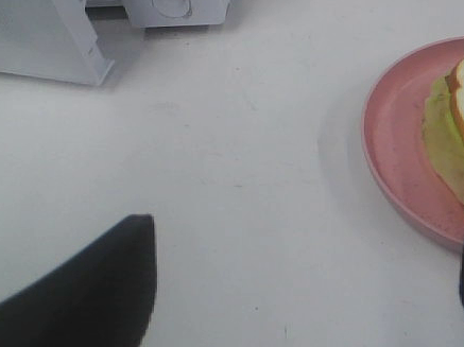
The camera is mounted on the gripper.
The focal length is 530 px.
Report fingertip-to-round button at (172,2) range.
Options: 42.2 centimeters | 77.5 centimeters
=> 42.2 centimeters
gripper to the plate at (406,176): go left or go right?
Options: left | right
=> right
